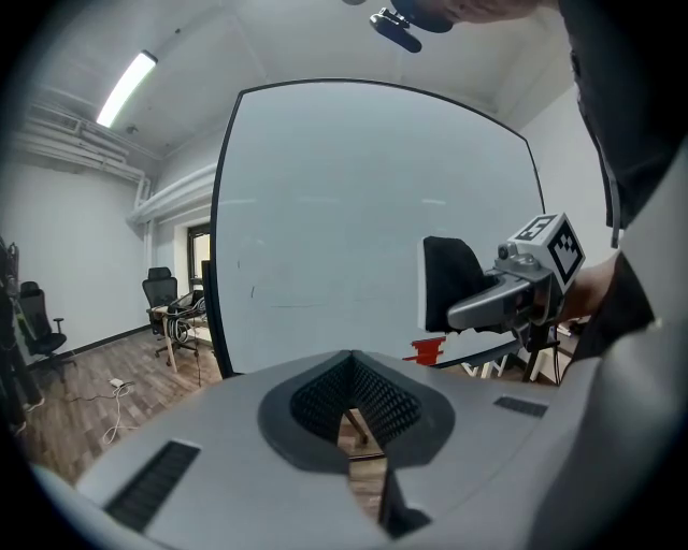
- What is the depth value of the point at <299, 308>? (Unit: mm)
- roughly 367 mm
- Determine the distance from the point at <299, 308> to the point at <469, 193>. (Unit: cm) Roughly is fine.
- roughly 57 cm
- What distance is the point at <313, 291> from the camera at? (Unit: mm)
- roughly 367 mm
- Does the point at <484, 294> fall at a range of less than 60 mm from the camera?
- no
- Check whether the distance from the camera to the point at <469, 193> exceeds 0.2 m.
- yes
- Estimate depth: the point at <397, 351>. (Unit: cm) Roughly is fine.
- roughly 39 cm
